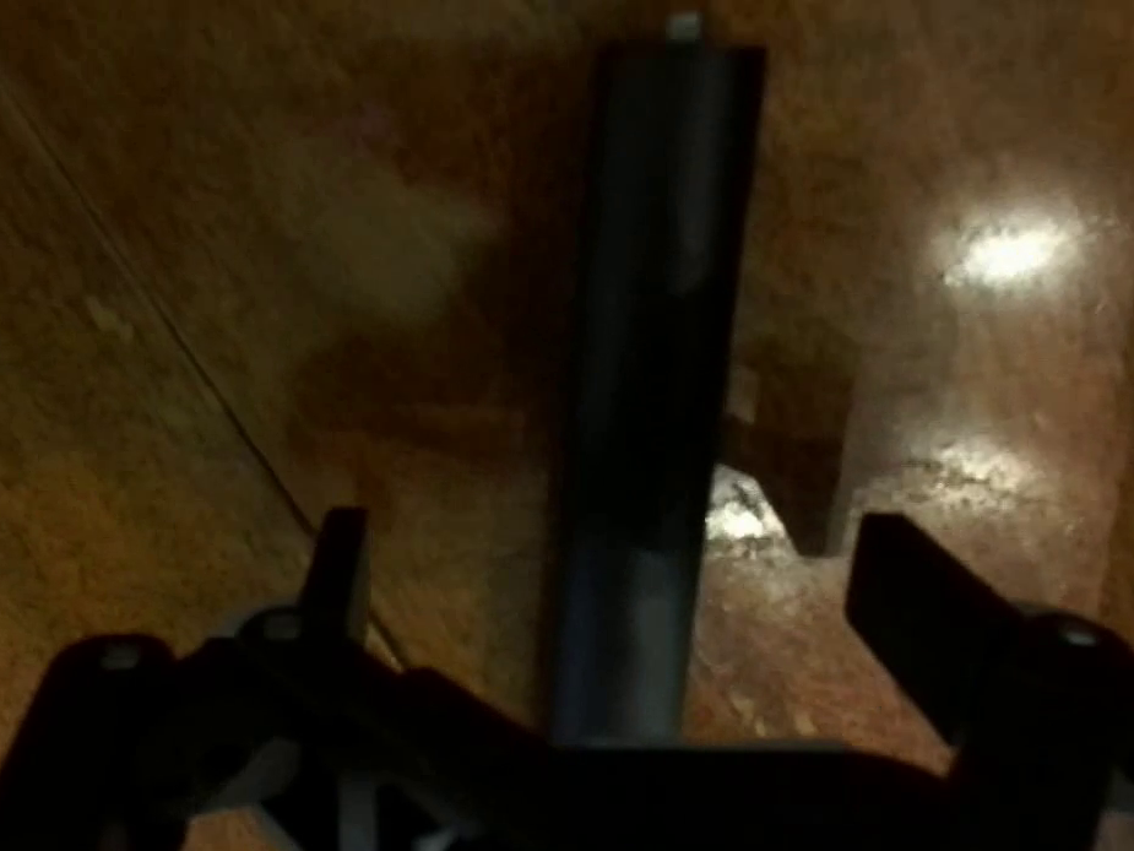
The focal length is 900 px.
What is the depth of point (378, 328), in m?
0.160
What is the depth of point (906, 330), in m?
0.157
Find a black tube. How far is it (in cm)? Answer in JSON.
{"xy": [678, 87], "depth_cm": 13.0}
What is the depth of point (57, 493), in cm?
17.3
